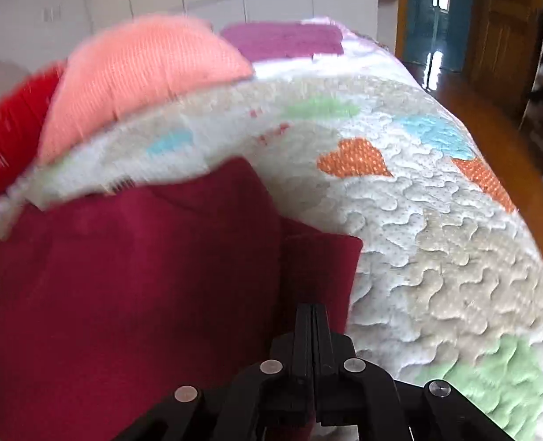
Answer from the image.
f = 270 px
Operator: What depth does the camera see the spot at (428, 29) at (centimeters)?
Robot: 194.9 centimeters
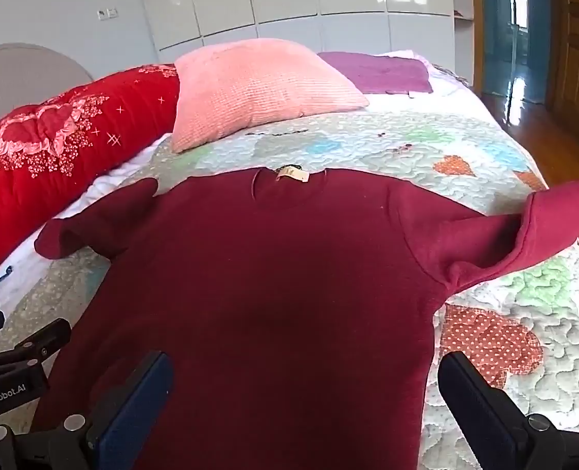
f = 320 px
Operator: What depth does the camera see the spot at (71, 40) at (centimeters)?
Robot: 128.1 centimeters
